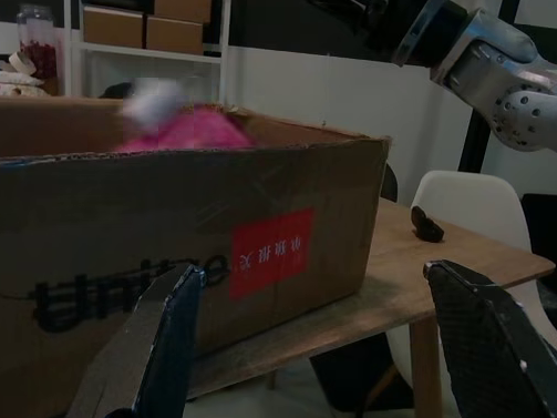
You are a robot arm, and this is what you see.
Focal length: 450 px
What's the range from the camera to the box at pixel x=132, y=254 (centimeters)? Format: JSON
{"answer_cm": 28.0}
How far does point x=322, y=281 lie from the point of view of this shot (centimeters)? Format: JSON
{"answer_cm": 44.2}
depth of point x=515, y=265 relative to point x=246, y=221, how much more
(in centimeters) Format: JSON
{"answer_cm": 33.3}
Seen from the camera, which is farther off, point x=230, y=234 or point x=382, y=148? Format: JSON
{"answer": "point x=382, y=148"}
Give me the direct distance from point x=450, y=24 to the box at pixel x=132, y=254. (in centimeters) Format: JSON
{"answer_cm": 27.1}
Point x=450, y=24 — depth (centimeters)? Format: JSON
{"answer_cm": 32.6}
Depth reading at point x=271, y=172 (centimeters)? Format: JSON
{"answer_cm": 33.7}
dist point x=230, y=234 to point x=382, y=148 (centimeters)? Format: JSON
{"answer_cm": 17.7}
